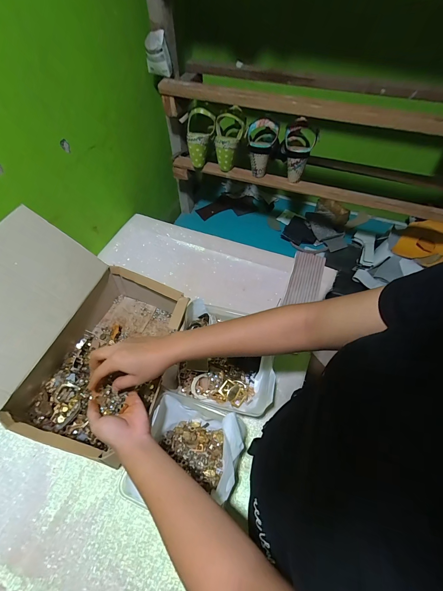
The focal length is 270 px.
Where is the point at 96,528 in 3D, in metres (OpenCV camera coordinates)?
(-0.198, 0.370, 0.429)

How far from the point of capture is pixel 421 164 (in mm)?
911

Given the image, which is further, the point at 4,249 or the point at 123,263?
the point at 123,263

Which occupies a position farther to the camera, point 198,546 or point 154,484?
point 154,484

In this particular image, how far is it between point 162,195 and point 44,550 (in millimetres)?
955

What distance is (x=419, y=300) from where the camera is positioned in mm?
287

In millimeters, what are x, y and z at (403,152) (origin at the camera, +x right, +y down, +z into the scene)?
(570, -448, 848)

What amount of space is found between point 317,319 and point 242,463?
0.31m

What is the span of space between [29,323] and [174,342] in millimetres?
302

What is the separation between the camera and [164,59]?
678 millimetres

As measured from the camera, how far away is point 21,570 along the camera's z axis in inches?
15.85

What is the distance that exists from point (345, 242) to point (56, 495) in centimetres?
101.8

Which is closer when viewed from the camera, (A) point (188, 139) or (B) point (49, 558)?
(B) point (49, 558)

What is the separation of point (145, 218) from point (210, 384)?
0.55 m

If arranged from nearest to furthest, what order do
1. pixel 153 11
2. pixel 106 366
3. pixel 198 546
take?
1. pixel 198 546
2. pixel 106 366
3. pixel 153 11

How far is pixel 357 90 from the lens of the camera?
2.230 feet

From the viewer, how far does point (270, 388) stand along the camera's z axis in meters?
0.48

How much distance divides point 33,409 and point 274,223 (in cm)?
90.9

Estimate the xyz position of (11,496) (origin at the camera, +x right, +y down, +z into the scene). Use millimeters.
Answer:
(-352, 337, 454)

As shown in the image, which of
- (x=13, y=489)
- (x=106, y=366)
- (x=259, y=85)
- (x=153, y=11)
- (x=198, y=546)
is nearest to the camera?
(x=198, y=546)

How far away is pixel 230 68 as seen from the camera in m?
0.77

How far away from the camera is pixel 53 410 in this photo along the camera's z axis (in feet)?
1.61

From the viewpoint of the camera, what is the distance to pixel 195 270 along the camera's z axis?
2.388 feet
